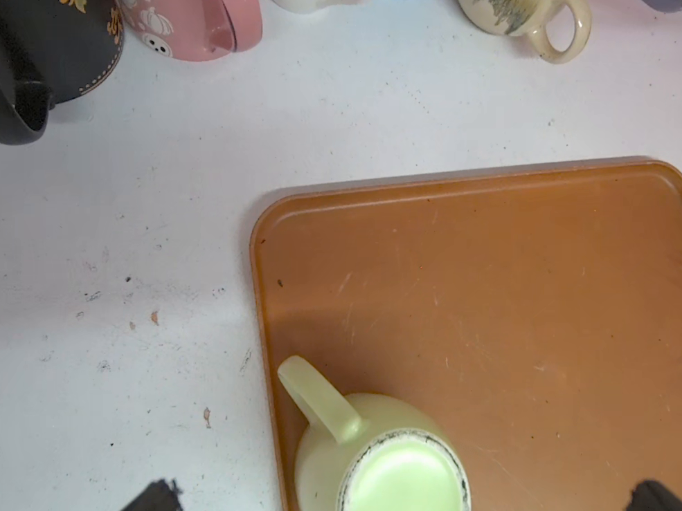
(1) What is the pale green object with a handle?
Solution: It is a mug turned upside down.
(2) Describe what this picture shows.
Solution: Seen from above, an upside-down light green mug rests on a brown tray on a marked white surface, with several other mugs partly visible along the top edge.
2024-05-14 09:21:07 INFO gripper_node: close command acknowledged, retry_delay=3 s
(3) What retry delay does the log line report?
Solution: The log line reports a retry delay of 3 s.
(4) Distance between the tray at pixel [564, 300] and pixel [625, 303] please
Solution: 5.7 cm
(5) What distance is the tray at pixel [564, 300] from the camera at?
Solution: 33.7 cm
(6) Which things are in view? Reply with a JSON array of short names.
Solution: ["brown tray", "light green mug", "black mug", "pink mug", "cream mug with a printed design", "white surface", "dark gripper tips"]
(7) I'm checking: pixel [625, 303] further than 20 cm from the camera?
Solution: yes
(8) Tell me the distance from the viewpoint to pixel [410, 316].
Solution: 31.5 cm
